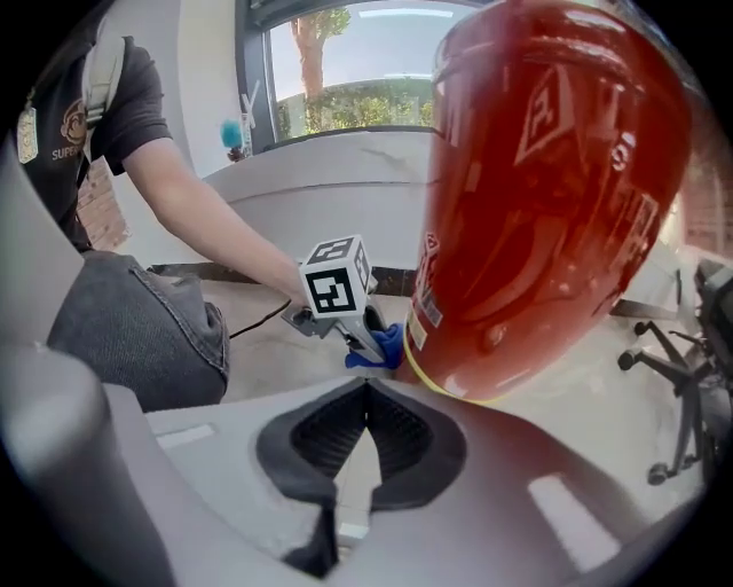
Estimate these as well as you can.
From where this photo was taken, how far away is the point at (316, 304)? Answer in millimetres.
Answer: Estimated at 200 mm.
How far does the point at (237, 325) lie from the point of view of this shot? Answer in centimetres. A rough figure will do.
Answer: Somewhere near 44 cm.
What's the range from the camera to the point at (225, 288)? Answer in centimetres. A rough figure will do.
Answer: About 57 cm from the camera.
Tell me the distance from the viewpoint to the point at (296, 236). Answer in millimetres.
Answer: 418 mm or so.
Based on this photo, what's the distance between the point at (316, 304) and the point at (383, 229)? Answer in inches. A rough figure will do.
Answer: I get 10 in.
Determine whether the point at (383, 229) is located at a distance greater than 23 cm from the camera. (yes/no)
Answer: Yes
